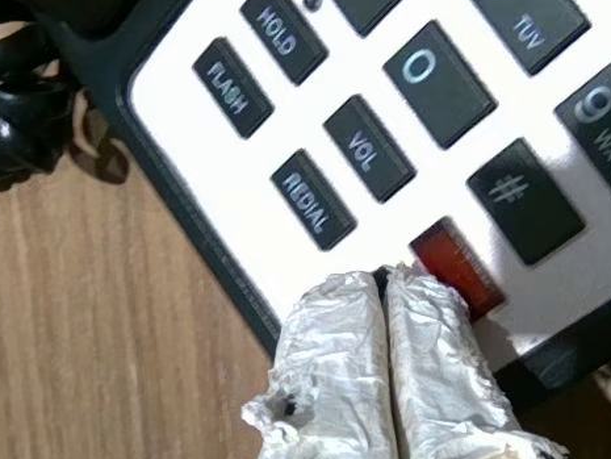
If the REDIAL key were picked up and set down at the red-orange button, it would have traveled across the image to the right.
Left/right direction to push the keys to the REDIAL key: left.
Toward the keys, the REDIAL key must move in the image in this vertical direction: up.
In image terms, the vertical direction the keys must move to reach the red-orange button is down.
